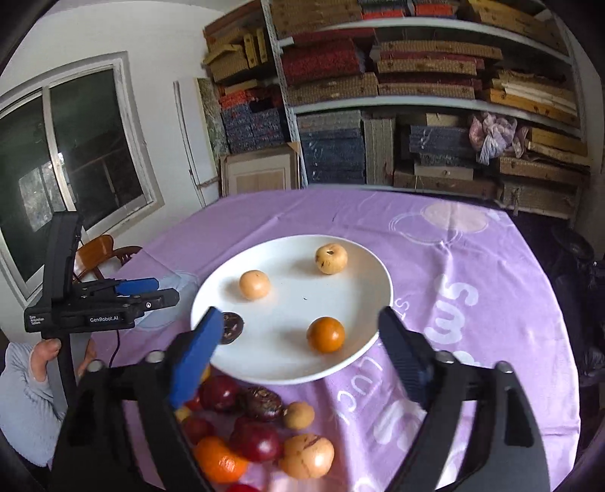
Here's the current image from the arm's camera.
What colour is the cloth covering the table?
Light purple

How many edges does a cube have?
A cube has twelve edges.

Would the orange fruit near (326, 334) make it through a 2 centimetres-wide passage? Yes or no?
No.

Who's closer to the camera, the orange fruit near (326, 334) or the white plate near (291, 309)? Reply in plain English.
The orange fruit is closer.

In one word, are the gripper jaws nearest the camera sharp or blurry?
Blurry

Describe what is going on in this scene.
A plate holding a few round fruits sits on a cloth-covered table, with more fruit piled in front of it. A hand holds a black gripper device at the left, and another gripper's jaws frame the bottom of the view. Behind the table are shelves stacked with boxes, and there is a window on the left.

